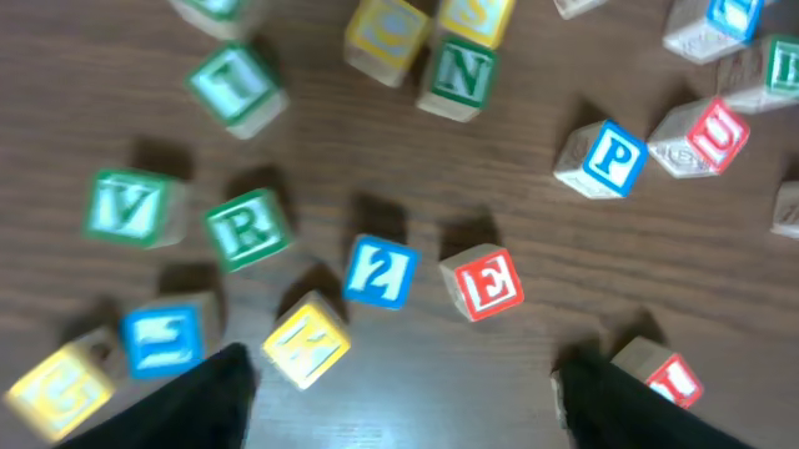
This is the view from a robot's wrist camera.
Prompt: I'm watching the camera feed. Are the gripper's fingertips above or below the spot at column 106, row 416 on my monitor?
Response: In the photo, the gripper's fingertips are above the spot at column 106, row 416.

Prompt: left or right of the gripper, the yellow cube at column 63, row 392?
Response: For the yellow cube at column 63, row 392, it's left.

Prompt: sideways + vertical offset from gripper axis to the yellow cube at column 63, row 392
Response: To line the gripper up with the yellow cube at column 63, row 392 in its own frame, it should move 14.6 centimeters to the left and 6.9 centimeters down.

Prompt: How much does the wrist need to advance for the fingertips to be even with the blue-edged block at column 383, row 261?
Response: The blue-edged block at column 383, row 261 is 9.4 centimeters ahead.

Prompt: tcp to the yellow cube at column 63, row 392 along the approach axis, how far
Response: 5.3 centimeters from the fingertips.

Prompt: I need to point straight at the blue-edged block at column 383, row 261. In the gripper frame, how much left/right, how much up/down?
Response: It's 0.8 centimeters to the left and 2.8 centimeters down.

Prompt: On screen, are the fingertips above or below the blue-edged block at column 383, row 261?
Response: The fingertips appear below the blue-edged block at column 383, row 261 in the picture.

